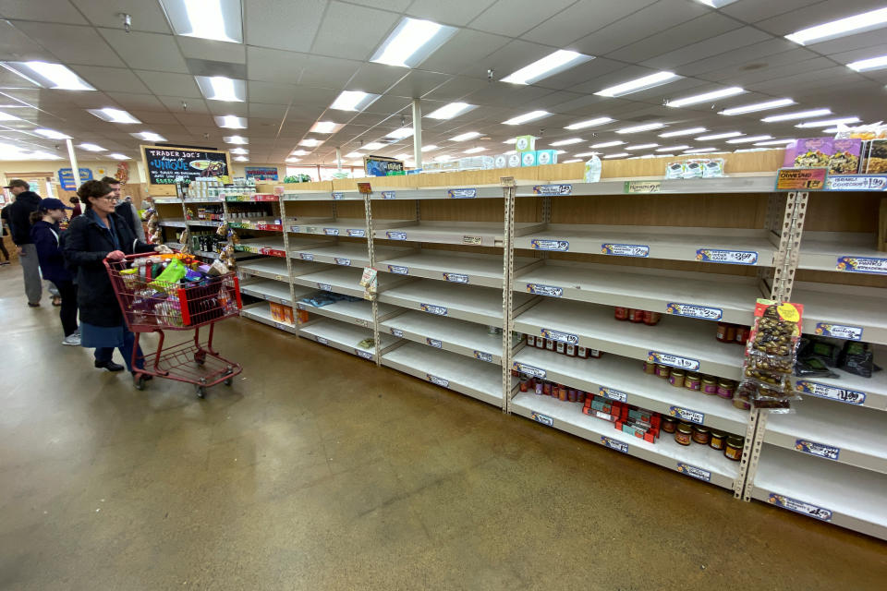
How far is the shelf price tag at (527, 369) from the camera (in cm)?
240.2
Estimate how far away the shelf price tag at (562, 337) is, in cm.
220.1
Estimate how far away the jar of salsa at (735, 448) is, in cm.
193.0
